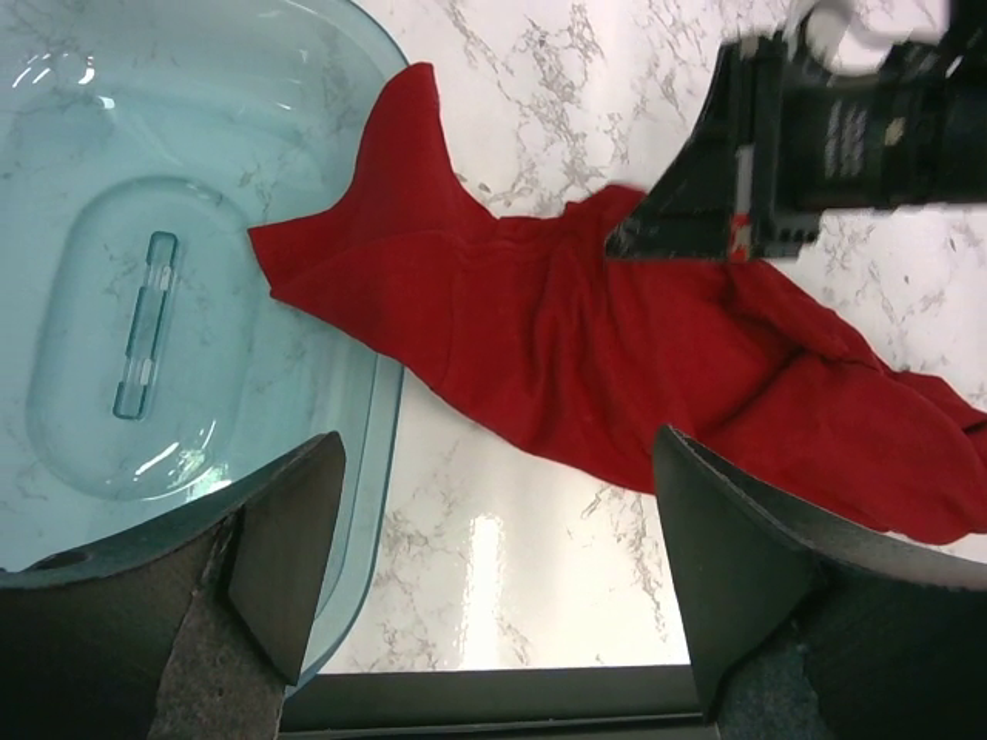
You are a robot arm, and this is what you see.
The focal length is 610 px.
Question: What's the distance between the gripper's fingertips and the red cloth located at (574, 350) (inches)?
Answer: 8.6 inches

